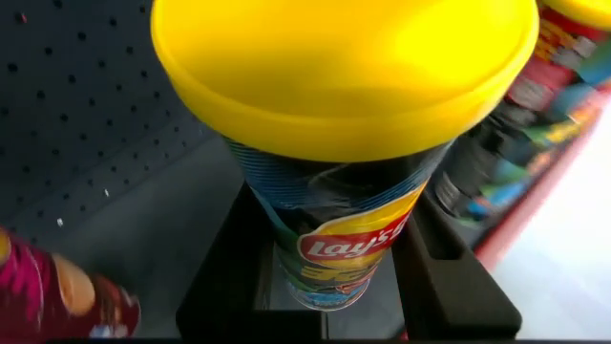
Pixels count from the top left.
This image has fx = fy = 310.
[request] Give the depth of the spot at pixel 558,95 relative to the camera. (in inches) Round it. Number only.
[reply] 7
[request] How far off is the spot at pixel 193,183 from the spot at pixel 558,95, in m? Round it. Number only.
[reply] 0.33
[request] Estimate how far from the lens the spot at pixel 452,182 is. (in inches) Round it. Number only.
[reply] 11
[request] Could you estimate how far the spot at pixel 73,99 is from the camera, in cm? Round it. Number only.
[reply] 26
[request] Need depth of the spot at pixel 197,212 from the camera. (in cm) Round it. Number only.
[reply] 33
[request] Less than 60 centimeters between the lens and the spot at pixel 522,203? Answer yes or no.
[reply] Yes
